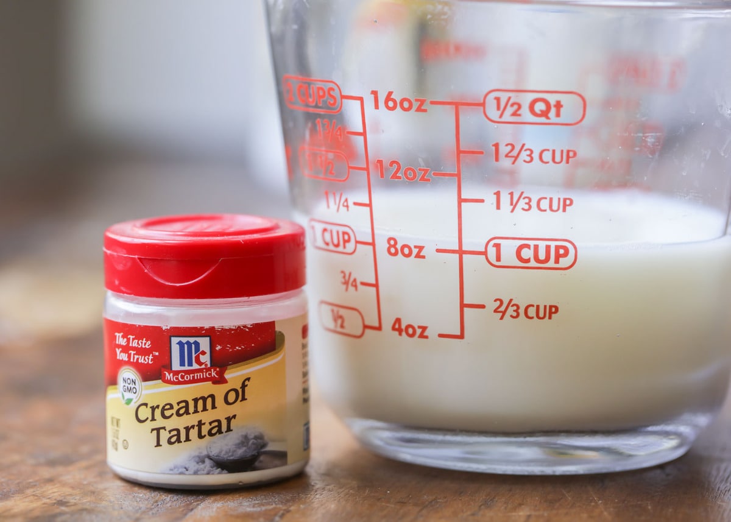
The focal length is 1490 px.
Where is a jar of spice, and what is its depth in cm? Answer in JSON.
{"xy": [207, 350], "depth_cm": 35.3}
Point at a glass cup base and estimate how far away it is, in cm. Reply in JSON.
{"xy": [533, 446], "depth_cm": 36.8}
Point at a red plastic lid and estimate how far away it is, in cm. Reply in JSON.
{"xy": [204, 256], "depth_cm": 35.1}
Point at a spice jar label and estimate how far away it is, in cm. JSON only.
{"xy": [206, 397], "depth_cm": 35.4}
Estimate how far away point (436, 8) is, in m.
0.356
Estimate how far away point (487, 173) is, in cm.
35.8
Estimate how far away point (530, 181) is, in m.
0.359
